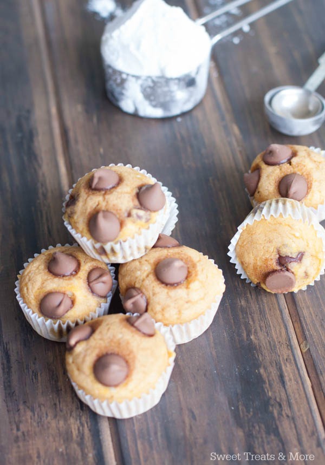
The range from the camera to the white paper muffin liner located at (130, 243) is 0.330 m.
The range from the camera to the chocolate chip located at (110, 369) is 0.301 m.
The range from the camera to the golden brown muffin top located at (116, 359) is 0.304 m.
The range from the camera to the muffin located at (117, 212) is 0.326 m.
